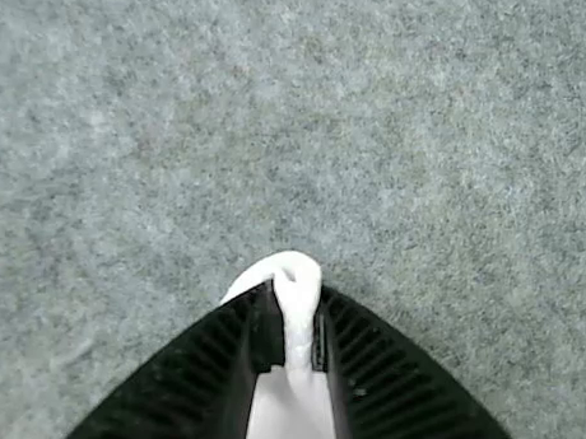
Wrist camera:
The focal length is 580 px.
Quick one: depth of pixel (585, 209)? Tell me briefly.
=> About 16.6 centimeters from the camera.
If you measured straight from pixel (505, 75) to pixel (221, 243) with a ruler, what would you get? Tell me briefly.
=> Close to 9.5 centimeters.
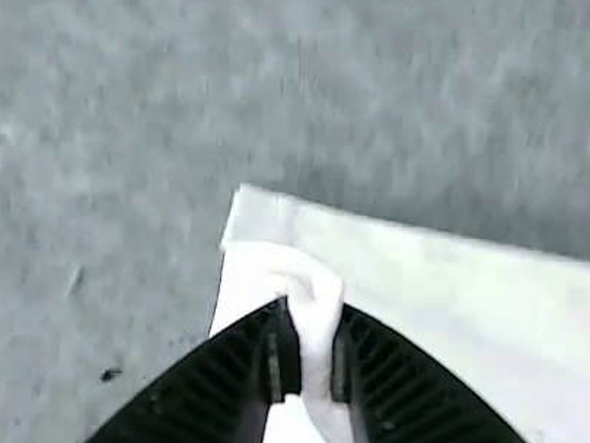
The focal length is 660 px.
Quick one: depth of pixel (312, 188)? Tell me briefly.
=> About 22.4 centimeters from the camera.
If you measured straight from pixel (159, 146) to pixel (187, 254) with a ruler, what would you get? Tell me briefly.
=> Close to 3.7 centimeters.
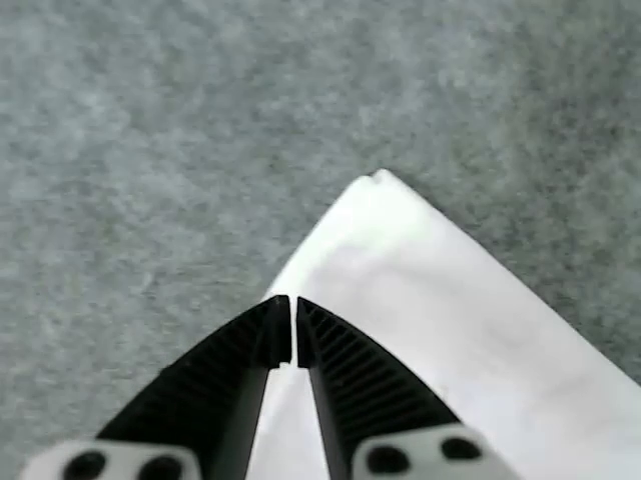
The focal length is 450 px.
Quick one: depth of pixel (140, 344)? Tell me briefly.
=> About 14.8 centimeters from the camera.
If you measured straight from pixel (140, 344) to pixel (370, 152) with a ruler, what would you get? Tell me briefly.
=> Close to 9.5 centimeters.
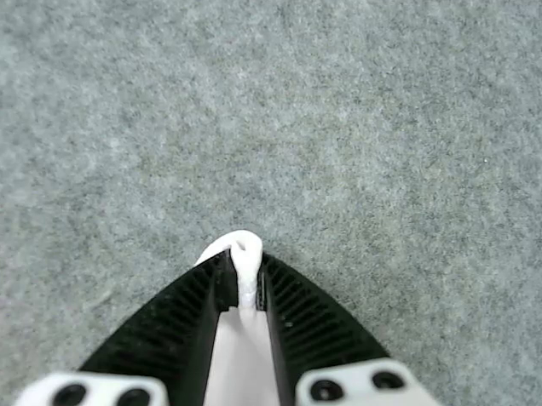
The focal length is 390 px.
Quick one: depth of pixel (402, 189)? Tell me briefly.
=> About 16.9 centimeters from the camera.
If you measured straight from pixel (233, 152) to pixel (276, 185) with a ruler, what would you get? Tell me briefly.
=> Close to 2.1 centimeters.
